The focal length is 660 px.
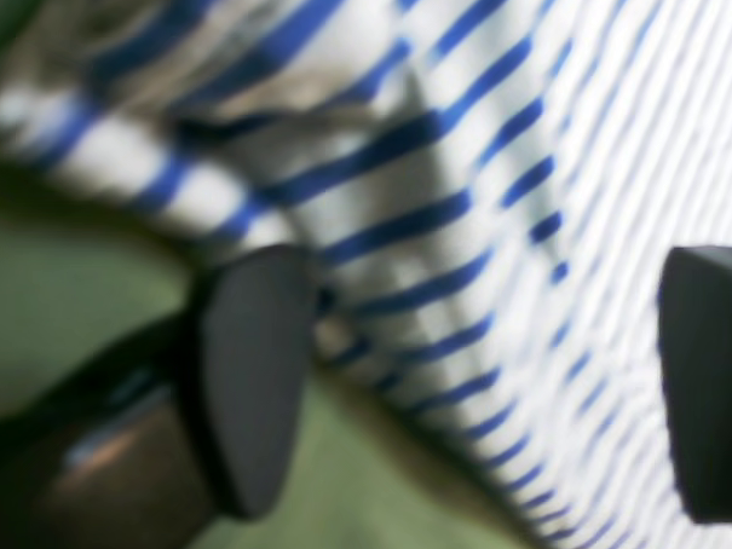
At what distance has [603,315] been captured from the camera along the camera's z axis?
27.3 centimetres

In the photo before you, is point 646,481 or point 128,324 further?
point 646,481

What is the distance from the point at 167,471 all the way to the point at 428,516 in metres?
0.157

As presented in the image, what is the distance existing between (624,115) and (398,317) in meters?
0.163

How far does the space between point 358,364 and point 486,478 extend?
72 millimetres

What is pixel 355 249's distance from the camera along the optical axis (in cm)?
16.0

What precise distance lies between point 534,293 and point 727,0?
20.8cm

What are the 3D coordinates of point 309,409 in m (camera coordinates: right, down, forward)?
(-0.015, 0.038, 0.189)

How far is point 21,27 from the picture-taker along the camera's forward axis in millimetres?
145

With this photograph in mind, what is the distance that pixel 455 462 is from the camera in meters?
0.228

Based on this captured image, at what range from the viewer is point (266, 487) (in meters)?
0.101

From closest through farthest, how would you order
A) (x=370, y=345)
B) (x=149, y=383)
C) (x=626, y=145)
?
1. (x=149, y=383)
2. (x=370, y=345)
3. (x=626, y=145)

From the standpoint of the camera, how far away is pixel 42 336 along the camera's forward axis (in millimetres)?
151

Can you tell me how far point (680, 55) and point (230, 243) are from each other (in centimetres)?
24.2

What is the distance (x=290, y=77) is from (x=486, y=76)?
10.5cm

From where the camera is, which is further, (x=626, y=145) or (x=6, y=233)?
(x=626, y=145)

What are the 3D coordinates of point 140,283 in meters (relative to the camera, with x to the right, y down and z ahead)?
(-0.049, 0.003, 0.161)

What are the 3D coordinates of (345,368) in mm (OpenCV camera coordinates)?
(-5, 27, 192)

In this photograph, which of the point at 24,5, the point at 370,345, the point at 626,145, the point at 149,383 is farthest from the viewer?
the point at 626,145

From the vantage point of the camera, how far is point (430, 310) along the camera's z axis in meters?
0.166

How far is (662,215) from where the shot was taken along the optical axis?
297mm

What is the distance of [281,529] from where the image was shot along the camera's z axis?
187 millimetres
